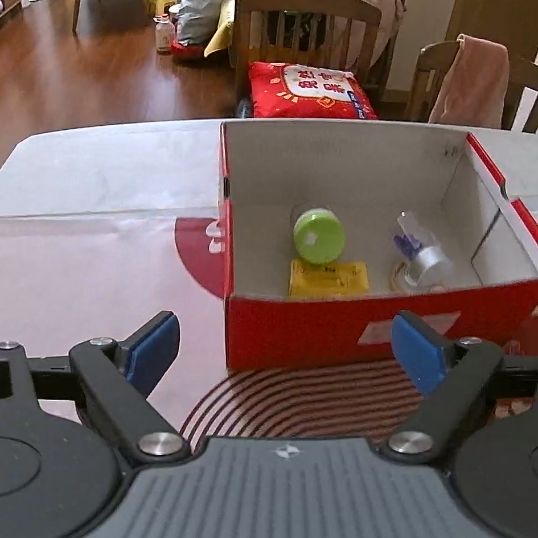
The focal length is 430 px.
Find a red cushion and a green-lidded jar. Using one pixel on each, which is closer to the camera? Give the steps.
Red cushion: pixel (311, 90), depth ~ 113.8 cm
Green-lidded jar: pixel (317, 235), depth ~ 37.4 cm
Compare the depths: 37.4 < 113.8
Closer to the camera: green-lidded jar
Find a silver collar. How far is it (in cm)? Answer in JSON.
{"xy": [422, 255], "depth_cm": 39.2}
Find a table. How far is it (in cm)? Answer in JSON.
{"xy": [62, 247], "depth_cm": 41.2}
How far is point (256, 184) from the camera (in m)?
0.465
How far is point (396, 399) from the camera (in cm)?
33.1
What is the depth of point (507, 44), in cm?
220.8
